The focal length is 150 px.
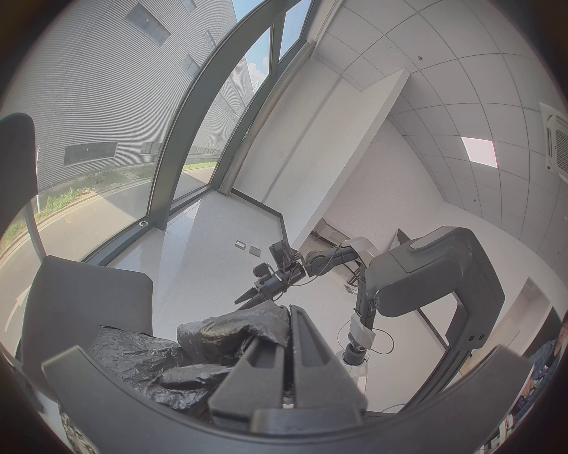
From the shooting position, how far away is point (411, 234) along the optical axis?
3.440m

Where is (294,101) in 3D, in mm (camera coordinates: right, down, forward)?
(173, -2207, 2177)

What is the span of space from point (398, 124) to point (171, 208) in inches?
159.76

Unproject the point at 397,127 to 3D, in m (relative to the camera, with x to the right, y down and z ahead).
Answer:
(2.376, -2.123, 2.375)

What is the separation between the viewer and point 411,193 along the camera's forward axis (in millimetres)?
3011

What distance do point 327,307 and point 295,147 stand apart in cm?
249.6

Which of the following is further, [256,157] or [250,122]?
[256,157]

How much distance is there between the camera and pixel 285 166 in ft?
8.638

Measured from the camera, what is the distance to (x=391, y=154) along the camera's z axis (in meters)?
2.654

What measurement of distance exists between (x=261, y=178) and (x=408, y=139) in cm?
332.4

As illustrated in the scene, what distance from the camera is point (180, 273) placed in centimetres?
85.6

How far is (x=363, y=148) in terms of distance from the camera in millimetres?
1477

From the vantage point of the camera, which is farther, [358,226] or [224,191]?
[358,226]

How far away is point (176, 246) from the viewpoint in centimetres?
100.9

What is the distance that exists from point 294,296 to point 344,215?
7.388ft

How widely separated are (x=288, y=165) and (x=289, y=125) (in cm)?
72.0

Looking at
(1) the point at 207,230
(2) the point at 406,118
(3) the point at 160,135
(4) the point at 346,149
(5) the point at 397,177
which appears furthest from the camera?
(5) the point at 397,177

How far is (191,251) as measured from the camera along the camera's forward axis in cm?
106.3

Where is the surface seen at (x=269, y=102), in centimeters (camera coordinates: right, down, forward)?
(-22.9, -190.5, 189.5)

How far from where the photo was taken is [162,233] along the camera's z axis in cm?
101.1

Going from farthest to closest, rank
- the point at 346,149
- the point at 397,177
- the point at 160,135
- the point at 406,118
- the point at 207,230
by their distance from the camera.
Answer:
the point at 397,177, the point at 406,118, the point at 346,149, the point at 207,230, the point at 160,135

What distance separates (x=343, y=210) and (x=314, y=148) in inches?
52.70

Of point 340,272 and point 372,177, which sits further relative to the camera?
point 372,177
